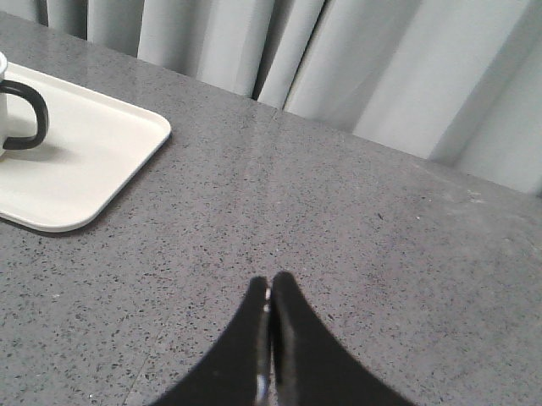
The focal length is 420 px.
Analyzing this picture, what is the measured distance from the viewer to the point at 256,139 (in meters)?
0.552

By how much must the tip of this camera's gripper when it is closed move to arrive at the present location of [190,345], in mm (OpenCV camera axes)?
(-58, 76, 180)

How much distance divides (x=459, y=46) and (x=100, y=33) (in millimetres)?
527

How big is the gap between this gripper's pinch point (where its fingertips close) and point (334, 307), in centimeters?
25.8

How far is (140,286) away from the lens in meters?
0.324

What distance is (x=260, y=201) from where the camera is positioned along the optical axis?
0.448m

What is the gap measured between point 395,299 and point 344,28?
1.207 ft

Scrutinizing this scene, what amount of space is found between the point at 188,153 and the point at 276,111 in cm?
19.8

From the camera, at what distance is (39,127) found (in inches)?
15.05

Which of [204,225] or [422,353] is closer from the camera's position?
[422,353]

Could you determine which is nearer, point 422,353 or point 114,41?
point 422,353

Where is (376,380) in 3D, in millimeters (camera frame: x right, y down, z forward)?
(17, 30, 68)

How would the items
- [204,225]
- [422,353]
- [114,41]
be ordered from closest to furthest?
1. [422,353]
2. [204,225]
3. [114,41]

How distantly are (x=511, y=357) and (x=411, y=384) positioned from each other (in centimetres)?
11.6

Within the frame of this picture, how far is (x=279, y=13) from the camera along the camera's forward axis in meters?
0.592

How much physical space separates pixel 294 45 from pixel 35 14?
40.7cm

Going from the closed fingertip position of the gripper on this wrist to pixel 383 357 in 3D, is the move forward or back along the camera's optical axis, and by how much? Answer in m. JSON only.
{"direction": "forward", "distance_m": 0.216}

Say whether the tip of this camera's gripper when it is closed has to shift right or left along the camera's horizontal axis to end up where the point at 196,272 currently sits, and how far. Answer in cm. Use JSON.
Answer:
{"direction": "left", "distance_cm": 6.3}

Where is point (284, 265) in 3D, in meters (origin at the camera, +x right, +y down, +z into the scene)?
(0.014, 0.066, 0.383)

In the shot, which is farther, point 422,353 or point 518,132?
point 518,132

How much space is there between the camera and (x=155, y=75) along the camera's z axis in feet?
2.025

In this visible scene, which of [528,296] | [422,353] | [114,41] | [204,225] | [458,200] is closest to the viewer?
[422,353]

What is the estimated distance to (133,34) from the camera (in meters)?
0.667

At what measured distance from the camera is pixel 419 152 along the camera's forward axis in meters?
0.650

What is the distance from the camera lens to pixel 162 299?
1.048 ft

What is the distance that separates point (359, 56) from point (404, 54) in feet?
0.208

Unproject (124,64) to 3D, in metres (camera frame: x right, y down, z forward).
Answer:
(-0.211, -0.189, 0.618)
